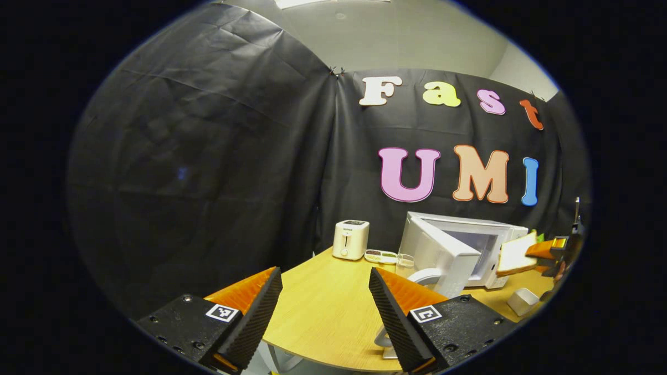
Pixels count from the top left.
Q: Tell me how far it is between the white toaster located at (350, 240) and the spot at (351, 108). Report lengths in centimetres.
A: 88.3
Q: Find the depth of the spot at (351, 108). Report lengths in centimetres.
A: 102.5
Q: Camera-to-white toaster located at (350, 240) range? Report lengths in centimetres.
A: 65.0
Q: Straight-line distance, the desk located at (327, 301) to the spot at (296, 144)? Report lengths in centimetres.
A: 69.4
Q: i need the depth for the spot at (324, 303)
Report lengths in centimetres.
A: 32.9
